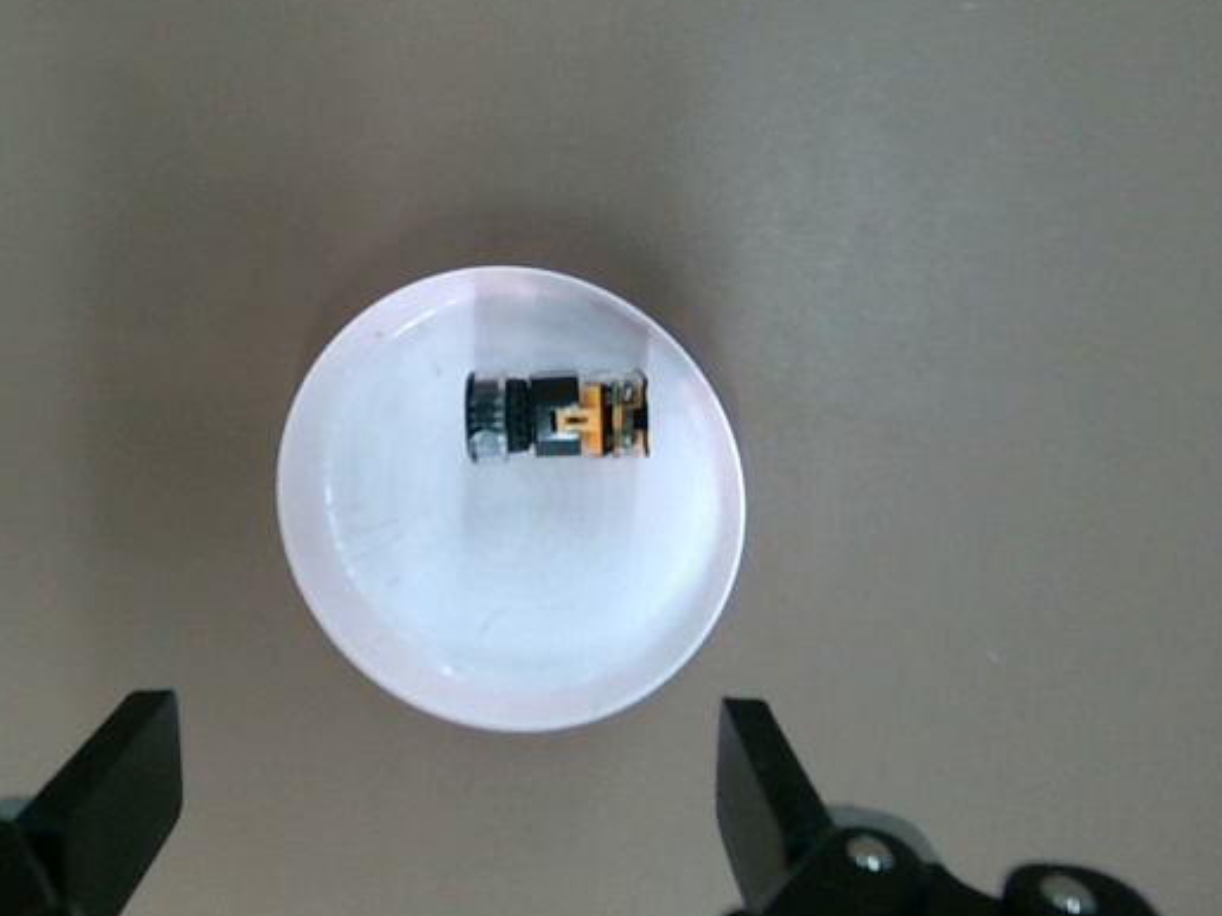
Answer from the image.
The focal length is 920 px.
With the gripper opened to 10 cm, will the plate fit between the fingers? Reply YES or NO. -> NO
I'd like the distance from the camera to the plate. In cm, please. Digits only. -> 37.8
